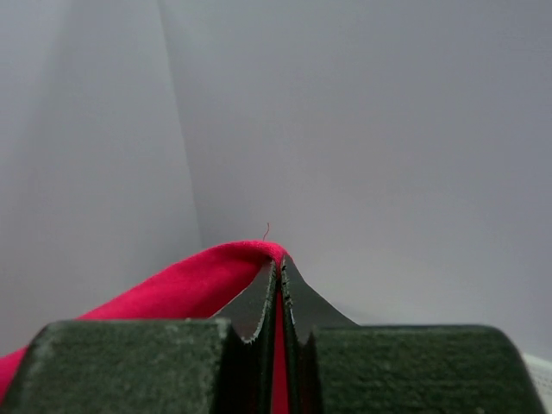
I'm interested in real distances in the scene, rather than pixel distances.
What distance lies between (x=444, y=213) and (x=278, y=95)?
473 mm

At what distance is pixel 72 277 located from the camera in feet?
2.855

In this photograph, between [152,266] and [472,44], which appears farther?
[152,266]

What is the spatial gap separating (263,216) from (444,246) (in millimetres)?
500

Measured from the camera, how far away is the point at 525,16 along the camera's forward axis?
1.742 feet

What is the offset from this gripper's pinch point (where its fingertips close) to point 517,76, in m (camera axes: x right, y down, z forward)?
(0.396, -0.247, 0.415)

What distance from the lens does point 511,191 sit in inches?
25.05

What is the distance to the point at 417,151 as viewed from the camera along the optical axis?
70.2 cm

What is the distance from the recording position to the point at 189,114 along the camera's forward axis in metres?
1.021

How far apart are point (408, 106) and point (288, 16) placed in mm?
331

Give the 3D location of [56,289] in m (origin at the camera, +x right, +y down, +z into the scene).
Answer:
(-0.569, 0.193, 0.843)

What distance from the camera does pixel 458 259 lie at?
0.745m

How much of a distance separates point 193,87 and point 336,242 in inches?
23.54

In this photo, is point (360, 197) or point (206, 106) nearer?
point (360, 197)

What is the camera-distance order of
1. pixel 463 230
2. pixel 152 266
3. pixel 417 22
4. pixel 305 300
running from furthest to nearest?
pixel 152 266 → pixel 463 230 → pixel 417 22 → pixel 305 300

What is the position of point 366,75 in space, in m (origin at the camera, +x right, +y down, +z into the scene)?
(0.174, -0.284, 0.699)

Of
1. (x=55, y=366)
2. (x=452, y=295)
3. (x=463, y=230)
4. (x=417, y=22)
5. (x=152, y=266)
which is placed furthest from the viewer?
(x=152, y=266)

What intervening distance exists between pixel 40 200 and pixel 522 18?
3.314 feet

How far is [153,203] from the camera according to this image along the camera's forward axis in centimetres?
103.8

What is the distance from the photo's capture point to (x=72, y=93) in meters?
0.783

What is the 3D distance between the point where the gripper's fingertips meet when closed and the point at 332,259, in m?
0.808

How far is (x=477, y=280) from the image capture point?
74.0 centimetres

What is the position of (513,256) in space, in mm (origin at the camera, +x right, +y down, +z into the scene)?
(467, 89, 679)

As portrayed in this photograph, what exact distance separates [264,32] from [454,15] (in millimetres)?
407

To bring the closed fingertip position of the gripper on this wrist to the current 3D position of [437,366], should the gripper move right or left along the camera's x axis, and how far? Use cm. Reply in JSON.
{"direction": "right", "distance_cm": 1.6}

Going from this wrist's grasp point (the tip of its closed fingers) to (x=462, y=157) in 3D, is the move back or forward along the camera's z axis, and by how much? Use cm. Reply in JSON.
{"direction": "forward", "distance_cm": 51.0}

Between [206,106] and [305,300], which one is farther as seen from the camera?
[206,106]
